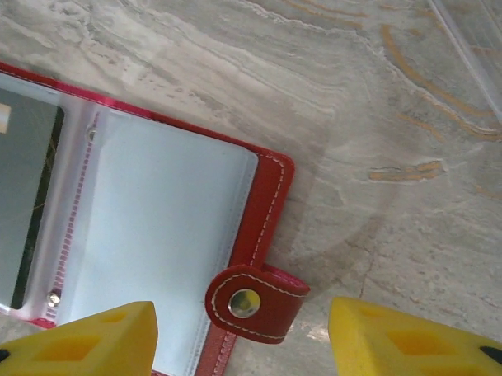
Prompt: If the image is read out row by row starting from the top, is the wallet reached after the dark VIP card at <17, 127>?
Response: yes

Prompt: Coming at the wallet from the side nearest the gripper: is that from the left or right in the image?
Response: right

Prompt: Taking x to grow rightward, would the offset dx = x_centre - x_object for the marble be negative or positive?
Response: negative

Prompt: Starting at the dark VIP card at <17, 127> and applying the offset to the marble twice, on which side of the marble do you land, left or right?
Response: right

